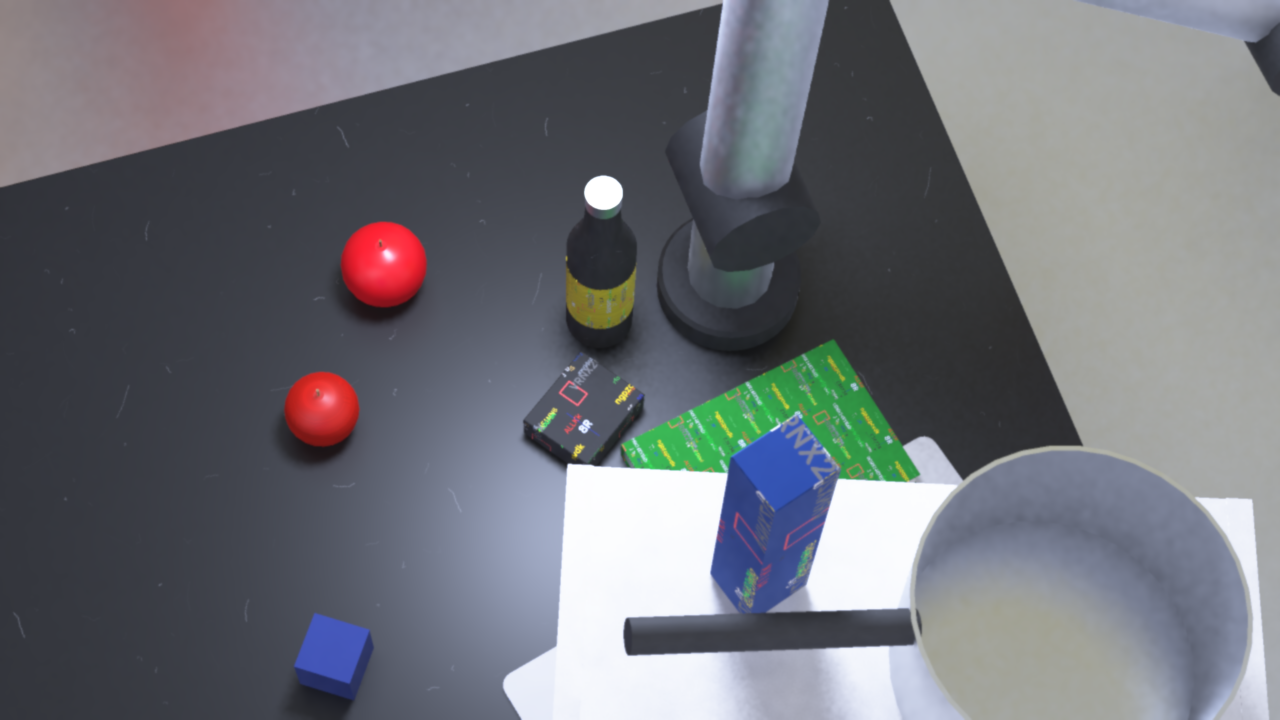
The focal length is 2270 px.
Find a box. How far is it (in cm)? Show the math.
Position in the image: (583, 412)
Edges: (552, 452), (615, 374)
Size in pixels = √((615 - 552)² + (452 - 374)²) = 100 px
Real size ≈ 9.0 cm
Distance = focal length · real size / size in pixels = 2270 · 9.0 / 100 = 204.3 cm
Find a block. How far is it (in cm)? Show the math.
Position in the image: (334, 656)
Edges: (322, 690), (345, 622)
Size in pixels = √((345 - 322)² + (690 - 622)²) = 72 px
Real size ≈ 6.0 cm
Distance = focal length · real size / size in pixels = 2270 · 6.0 / 72 = 189.2 cm
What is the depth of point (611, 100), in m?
2.136
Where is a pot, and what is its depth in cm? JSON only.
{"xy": [1036, 601], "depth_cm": 143.0}
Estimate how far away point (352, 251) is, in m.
1.990
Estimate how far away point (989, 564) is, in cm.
144.0
